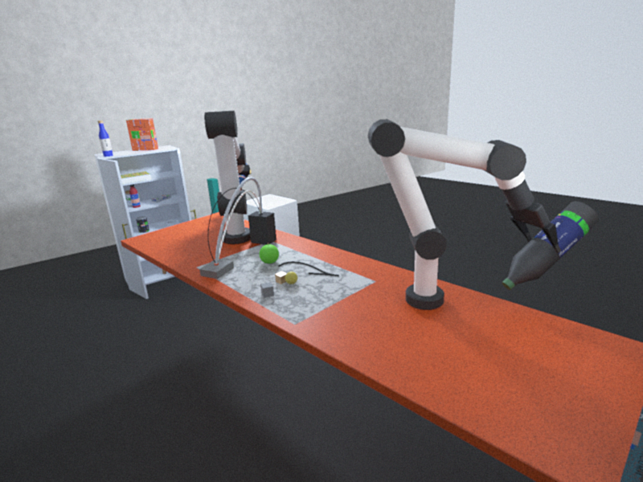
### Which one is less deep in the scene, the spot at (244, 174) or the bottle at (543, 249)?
the bottle at (543, 249)

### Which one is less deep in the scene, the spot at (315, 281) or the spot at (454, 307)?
the spot at (454, 307)

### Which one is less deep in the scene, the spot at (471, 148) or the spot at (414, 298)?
the spot at (471, 148)

